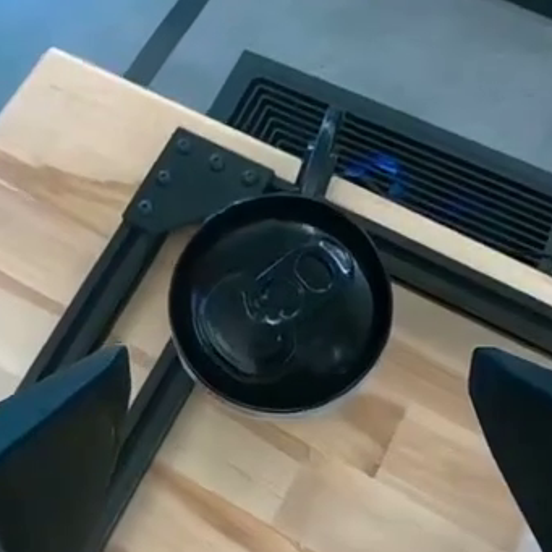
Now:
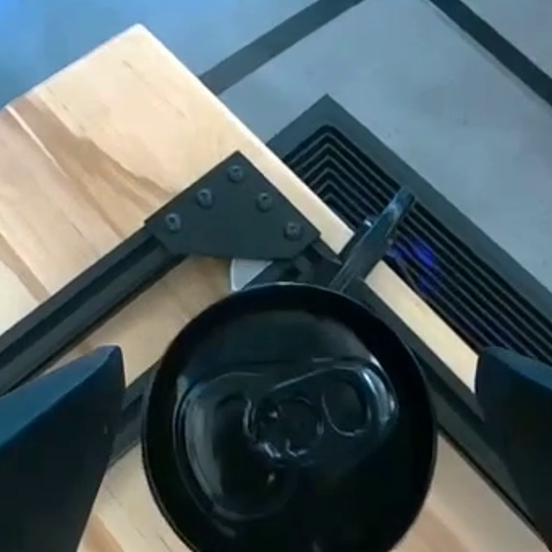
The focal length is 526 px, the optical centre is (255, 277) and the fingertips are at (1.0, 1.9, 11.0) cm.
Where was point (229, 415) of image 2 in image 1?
[234, 311]
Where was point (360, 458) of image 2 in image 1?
[336, 302]
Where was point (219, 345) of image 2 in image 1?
[210, 262]
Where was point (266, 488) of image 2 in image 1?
[277, 345]
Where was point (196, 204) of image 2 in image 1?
[159, 185]
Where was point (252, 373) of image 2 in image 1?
[239, 273]
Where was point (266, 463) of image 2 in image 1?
[272, 331]
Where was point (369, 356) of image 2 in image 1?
[323, 231]
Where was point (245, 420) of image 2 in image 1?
[245, 308]
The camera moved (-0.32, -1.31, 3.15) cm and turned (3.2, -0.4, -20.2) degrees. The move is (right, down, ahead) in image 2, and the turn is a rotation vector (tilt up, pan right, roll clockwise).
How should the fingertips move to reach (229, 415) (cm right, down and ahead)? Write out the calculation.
In image 1: (234, 311)
Lens distortion: small
Corrected for the turn = (234, 311) rotated by (-3.2, 0.4, 20.2) degrees = (222, 331)
Parallax in y = 331 - 415 = -84 px
Pixels from centre = 331 - 277 = 54 px
Depth = (focal length * move down - pixels from centre * move ahead) / parallax = (526 * (-1.31) - 54 * 3.15) / (-84) = (-689.06 - 170.1) / (-84) = -859.16 / (-84) = 10.2 cm
Right of the camera = (x - centre x) * depth / focal length = (229 - 255) * 10.2 / 526 = -0.5 cm
Down from the camera = (y - centre y) * depth / focal length = (415 - 277) * 10.2 / 526 = 2.7 cm
From the fingertips = (right, down, depth) - fingertips = (-0.5, 2.7, 10.2) - (1.0, 1.9, 11.0) = (-1.5, 0.8, -0.8) cm
Between the fingers? yes
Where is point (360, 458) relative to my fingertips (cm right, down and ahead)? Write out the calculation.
In image 1: (336, 302)
Lens distortion: small
Corrected for the turn = (336, 302) rotated by (-3.2, 0.4, 20.2) degrees = (321, 358)
Parallax in y = 358 - 458 = -100 px
Pixels from centre = 358 - 277 = 81 px
Depth = (focal length * move down - pixels from centre * move ahead) / parallax = (526 * (-1.31) - 81 * 3.15) / (-100) = (-689.06 - 255.15) / (-100) = -944.21 / (-100) = 9.4 cm
Right of the camera = (x - centre x) * depth / focal length = (360 - 255) * 9.4 / 526 = 1.9 cm
Down from the camera = (y - centre y) * depth / focal length = (458 - 277) * 9.4 / 526 = 3.2 cm
From the fingertips = (right, down, depth) - fingertips = (1.9, 3.2, 9.4) - (1.0, 1.9, 11.0) = (0.9, 1.3, -1.6) cm
Between the fingers? yes
